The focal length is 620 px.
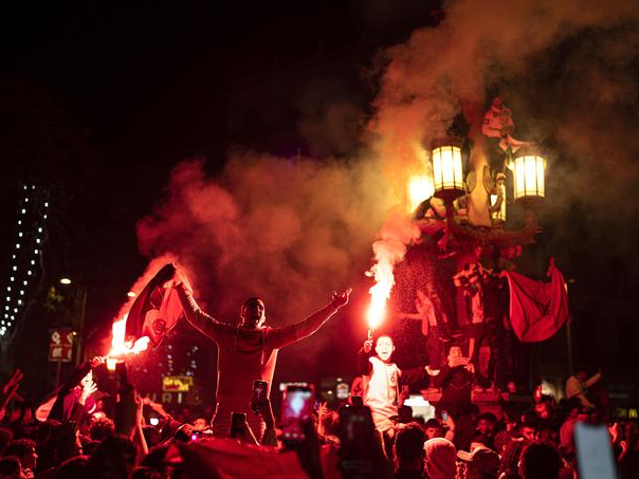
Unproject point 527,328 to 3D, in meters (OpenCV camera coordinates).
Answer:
(3.28, 1.40, 9.81)

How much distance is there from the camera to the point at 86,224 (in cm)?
1909

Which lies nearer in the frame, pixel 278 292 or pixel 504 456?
pixel 504 456

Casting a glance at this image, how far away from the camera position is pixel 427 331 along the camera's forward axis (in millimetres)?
10779

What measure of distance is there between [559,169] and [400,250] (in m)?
4.53

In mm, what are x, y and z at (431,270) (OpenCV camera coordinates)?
(2054, 564, 11456)

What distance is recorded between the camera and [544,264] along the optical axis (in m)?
27.4

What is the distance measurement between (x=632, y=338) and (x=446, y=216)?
99.0 ft

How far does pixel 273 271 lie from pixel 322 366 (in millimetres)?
12936

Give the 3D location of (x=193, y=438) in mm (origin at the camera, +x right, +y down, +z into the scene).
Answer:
(-897, 1411, 4451)

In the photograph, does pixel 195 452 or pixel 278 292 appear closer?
pixel 195 452

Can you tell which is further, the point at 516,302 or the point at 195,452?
the point at 516,302

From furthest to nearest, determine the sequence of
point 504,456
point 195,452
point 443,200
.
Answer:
point 443,200
point 504,456
point 195,452

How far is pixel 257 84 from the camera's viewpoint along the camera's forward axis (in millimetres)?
31579

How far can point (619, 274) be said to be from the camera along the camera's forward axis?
3544 cm

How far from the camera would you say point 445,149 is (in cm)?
921

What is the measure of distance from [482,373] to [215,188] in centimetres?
780

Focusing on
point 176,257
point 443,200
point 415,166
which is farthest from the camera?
point 176,257

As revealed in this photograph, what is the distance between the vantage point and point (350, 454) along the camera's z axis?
2682mm

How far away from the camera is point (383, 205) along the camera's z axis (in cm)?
1480

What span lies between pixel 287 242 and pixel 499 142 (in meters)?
6.30

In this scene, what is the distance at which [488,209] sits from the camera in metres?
10.9

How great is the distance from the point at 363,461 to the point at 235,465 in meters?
0.62
